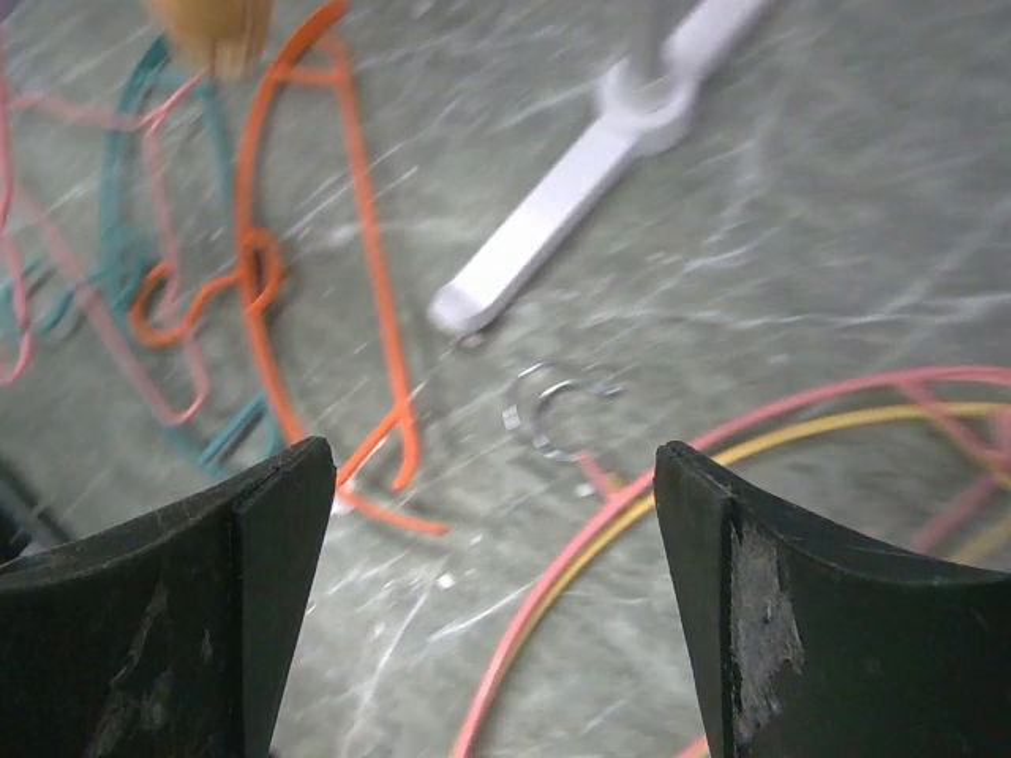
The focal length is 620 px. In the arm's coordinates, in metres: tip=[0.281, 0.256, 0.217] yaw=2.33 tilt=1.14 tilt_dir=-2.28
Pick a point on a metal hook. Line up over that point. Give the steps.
Metal hook: at (597, 387)
Where the gripper would land: (586, 493)
Gap right in the image: about 0.008 m
Gap up in the image: about 0.060 m
Image right, in the arm's axes = (cos(yaw), sin(yaw)) = (cos(2.33), sin(2.33)) = (-0.688, 0.725)
Image up, in the arm's axes = (-sin(yaw), cos(yaw)) = (-0.725, -0.688)
Move = gap right * image right + gap up * image up = 0.008 * (-0.688, 0.725) + 0.060 * (-0.725, -0.688) = (-0.049, -0.035) m
New position = tip + move = (0.281, 0.256) + (-0.049, -0.035) = (0.232, 0.221) m
Length of the move = sqrt((-0.049)^2 + (-0.035)^2) = 0.060 m
Lined up before moving (within 0.02 m)? 0.060 >= 0.02, so no
